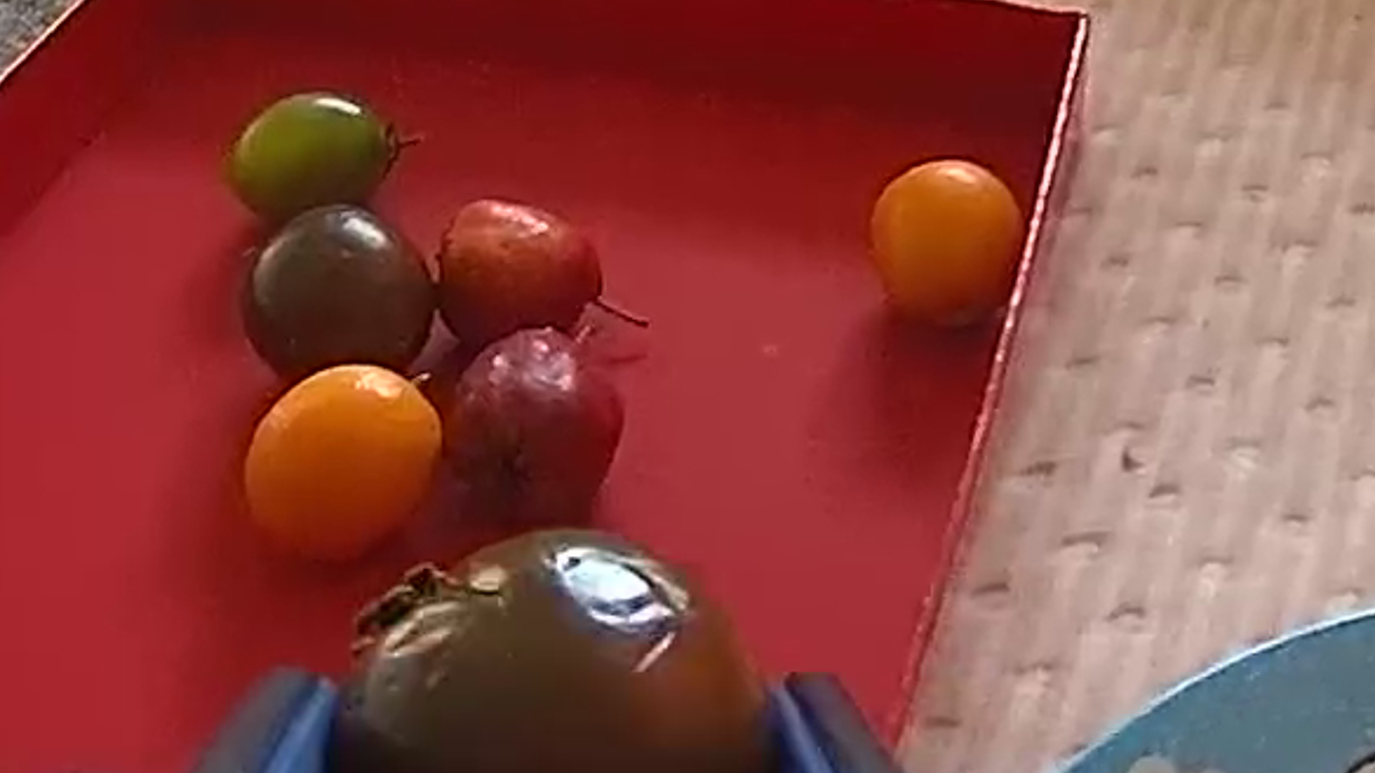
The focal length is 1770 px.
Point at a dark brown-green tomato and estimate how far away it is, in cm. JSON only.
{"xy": [548, 743], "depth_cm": 12.5}
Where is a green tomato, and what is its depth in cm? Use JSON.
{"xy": [313, 149], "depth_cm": 38.5}
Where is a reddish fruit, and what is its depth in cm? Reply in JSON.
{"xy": [534, 414], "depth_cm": 30.9}
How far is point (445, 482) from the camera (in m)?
0.328
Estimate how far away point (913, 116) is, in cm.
39.3
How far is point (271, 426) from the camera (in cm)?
31.4
